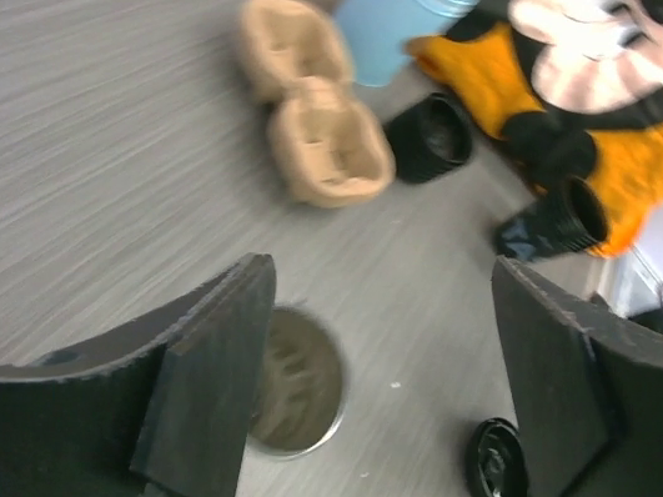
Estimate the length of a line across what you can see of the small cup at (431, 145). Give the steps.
Physical size ≈ 8.0 cm
Endpoints: (413, 106), (444, 173)
Size in the image = √((444 - 413)² + (173 - 106)²) = 74 px
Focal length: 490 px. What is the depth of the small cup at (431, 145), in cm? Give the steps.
Depth = focal length · physical size / size in the image = 490 · 8.0 / 74 = 53.0 cm
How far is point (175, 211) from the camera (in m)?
0.392
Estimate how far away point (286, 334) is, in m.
0.338
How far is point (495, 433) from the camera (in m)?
0.486
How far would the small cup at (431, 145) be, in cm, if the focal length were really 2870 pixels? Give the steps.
Depth = focal length · physical size / size in the image = 2870 · 8.0 / 74 = 310.3 cm
